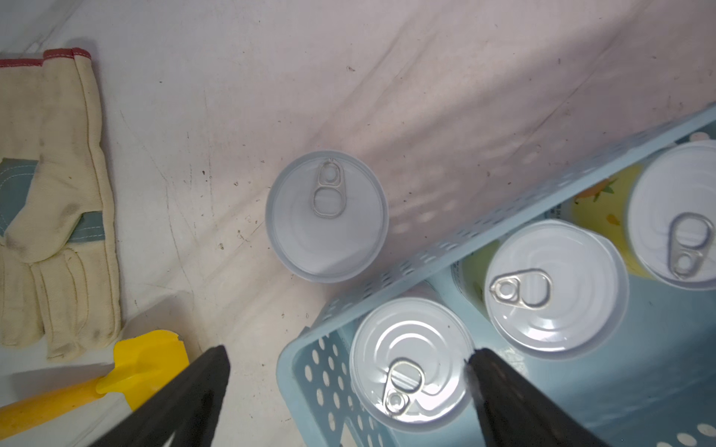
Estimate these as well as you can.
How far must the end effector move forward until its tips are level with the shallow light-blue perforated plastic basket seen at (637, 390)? 2.2 in in the pointing direction.
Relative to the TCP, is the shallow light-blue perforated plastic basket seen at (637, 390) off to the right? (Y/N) Y
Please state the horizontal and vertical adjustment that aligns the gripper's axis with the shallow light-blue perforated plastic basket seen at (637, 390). It's 8.9 in right and 4.4 in down in the gripper's frame.
